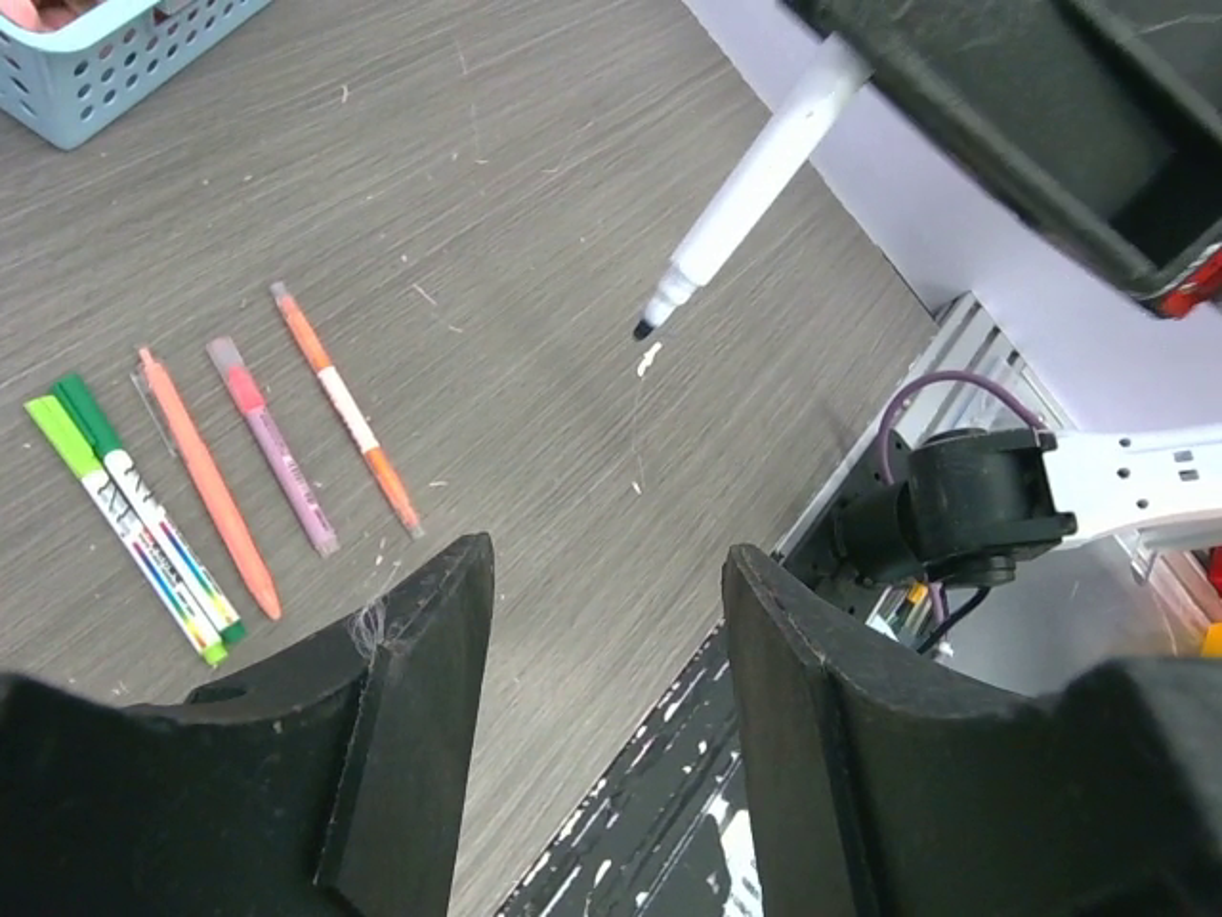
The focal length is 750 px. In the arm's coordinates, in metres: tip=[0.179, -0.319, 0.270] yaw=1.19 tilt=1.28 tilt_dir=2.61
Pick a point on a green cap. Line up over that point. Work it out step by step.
Green cap: pixel (44, 411)
Where the gripper would land: (361, 661)
Gap right in the image ≈ -0.149 m
Gap up in the image ≈ 0.095 m
Image right, in the arm's axes = (cos(yaw), sin(yaw)) = (cos(1.19), sin(1.19)) = (0.372, 0.928)
Image up, in the arm's axes = (-sin(yaw), cos(yaw)) = (-0.928, 0.372)
Move = gap right · image right + gap up · image up = -0.149 · (0.372, 0.928) + 0.095 · (-0.928, 0.372) = (-0.144, -0.103) m
New position = tip + move = (0.179, -0.319) + (-0.144, -0.103) = (0.035, -0.422) m
Length of the move = √((-0.144)² + (-0.103)²) = 0.177 m
Lined up already (within 0.02 m)? 0.177 ≥ 0.02, so no
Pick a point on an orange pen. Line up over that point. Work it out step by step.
Orange pen: pixel (302, 333)
Where the gripper would land: (361, 661)
Gap right in the image ≈ -0.052 m
Gap up in the image ≈ 0.162 m
Image right, in the arm's axes = (cos(yaw), sin(yaw)) = (cos(1.19), sin(1.19)) = (0.372, 0.928)
Image up, in the arm's axes = (-sin(yaw), cos(yaw)) = (-0.928, 0.372)
Move = gap right · image right + gap up · image up = -0.052 · (0.372, 0.928) + 0.162 · (-0.928, 0.372) = (-0.170, 0.012) m
New position = tip + move = (0.179, -0.319) + (-0.170, 0.012) = (0.009, -0.307) m
Length of the move = √((-0.170)² + 0.012²) = 0.170 m
Lined up already (within 0.02 m)? 0.170 ≥ 0.02, so no
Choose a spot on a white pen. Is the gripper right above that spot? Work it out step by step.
White pen: pixel (825, 90)
Where the gripper would land: (361, 661)
Gap right in the image ≈ 0.008 m
Gap up in the image ≈ 0.064 m
Image right, in the arm's axes = (cos(yaw), sin(yaw)) = (cos(1.19), sin(1.19)) = (0.372, 0.928)
Image up, in the arm's axes = (-sin(yaw), cos(yaw)) = (-0.928, 0.372)
Move = gap right · image right + gap up · image up = 0.008 · (0.372, 0.928) + 0.064 · (-0.928, 0.372) = (-0.056, 0.031) m
New position = tip + move = (0.179, -0.319) + (-0.056, 0.031) = (0.123, -0.288) m
Length of the move = √((-0.056)² + 0.031²) = 0.064 m
Lined up (within 0.02 m)? 0.064 ≥ 0.02, so no
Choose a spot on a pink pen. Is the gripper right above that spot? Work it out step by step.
Pink pen: pixel (226, 362)
Where the gripper would land: (361, 661)
Gap right in the image ≈ -0.084 m
Gap up in the image ≈ 0.137 m
Image right, in the arm's axes = (cos(yaw), sin(yaw)) = (cos(1.19), sin(1.19)) = (0.372, 0.928)
Image up, in the arm's axes = (-sin(yaw), cos(yaw)) = (-0.928, 0.372)
Move = gap right · image right + gap up · image up = -0.084 · (0.372, 0.928) + 0.137 · (-0.928, 0.372) = (-0.158, -0.027) m
New position = tip + move = (0.179, -0.319) + (-0.158, -0.027) = (0.021, -0.346) m
Length of the move = √((-0.158)² + (-0.027)²) = 0.160 m
Lined up (within 0.02 m)? 0.160 ≥ 0.02, so no
